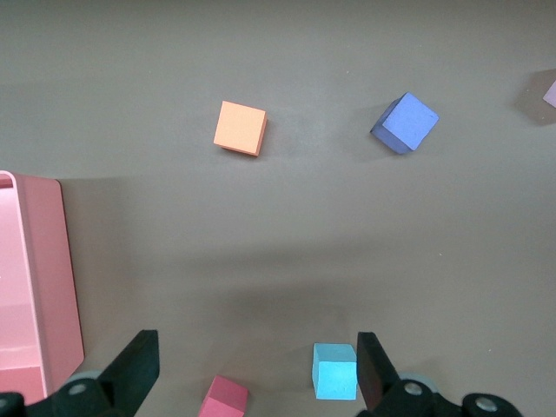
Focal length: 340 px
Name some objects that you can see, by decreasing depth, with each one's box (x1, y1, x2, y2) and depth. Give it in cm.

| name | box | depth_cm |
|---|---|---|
| dark pink cube | [198, 375, 248, 417] | 50.9 |
| light blue cube | [312, 343, 357, 400] | 49.2 |
| blue cube | [371, 92, 439, 154] | 45.6 |
| orange cube | [214, 101, 267, 156] | 45.2 |
| pink bin | [0, 171, 83, 404] | 43.4 |

